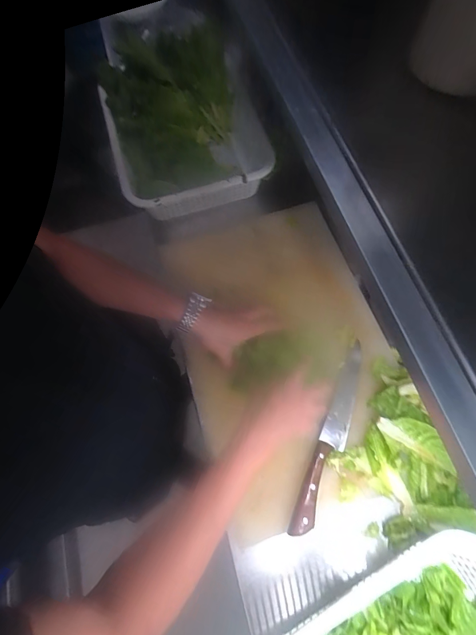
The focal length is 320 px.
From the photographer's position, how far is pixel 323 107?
0.859 feet

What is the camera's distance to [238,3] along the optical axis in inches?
12.50

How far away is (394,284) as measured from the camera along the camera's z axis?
0.210m

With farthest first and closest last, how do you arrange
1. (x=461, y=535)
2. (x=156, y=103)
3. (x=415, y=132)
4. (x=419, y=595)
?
(x=156, y=103) > (x=419, y=595) > (x=461, y=535) > (x=415, y=132)

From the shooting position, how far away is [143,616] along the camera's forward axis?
0.947ft

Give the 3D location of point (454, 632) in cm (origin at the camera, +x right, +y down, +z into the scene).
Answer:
(27.9, 40.6, 41.5)

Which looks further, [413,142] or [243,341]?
[243,341]

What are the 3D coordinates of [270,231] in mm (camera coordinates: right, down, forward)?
(71, -183, 690)

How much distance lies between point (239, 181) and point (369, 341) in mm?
382

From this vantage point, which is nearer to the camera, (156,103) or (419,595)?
(419,595)

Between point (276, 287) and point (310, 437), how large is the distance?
0.938ft

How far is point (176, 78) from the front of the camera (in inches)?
28.00

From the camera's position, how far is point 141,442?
55.5 centimetres

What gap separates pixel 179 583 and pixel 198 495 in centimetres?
7.7

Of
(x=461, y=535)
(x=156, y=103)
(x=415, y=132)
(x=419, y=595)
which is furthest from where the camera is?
(x=156, y=103)

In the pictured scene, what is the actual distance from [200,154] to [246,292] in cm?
34.7

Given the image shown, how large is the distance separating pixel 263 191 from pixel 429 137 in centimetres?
49.9

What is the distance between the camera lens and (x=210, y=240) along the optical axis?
2.267 feet

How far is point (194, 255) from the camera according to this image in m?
0.670

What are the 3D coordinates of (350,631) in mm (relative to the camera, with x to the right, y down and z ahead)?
(147, 410, 420)

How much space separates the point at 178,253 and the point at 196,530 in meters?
0.491

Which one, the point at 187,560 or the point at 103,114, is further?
the point at 103,114

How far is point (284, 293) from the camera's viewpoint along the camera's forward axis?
636mm
